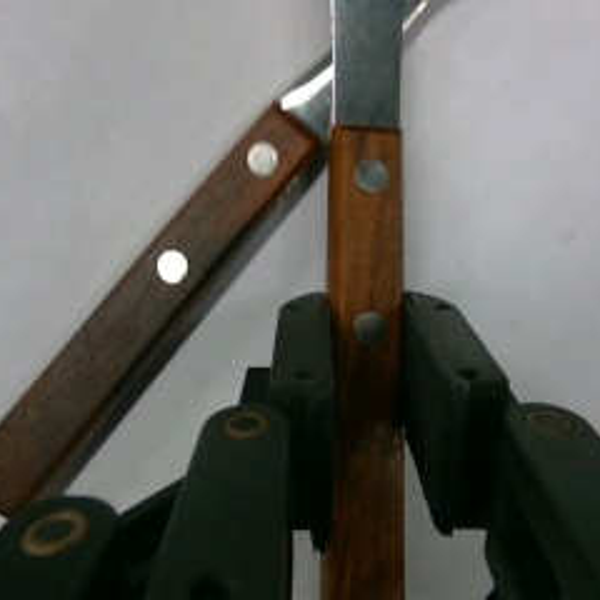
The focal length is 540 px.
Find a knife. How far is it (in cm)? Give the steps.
Location: (31, 456)
Endpoints: (134, 262), (199, 317)
Span in pixels = √((199 − 134)² + (317 − 262)²) = 85 px
True span ≈ 1.7 cm
Distance from the camera = focal length × true span / span in pixels = 540 × 1.7 / 85 = 10.8 cm
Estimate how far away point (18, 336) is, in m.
0.114
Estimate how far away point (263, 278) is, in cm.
11.4
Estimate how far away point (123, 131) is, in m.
0.112
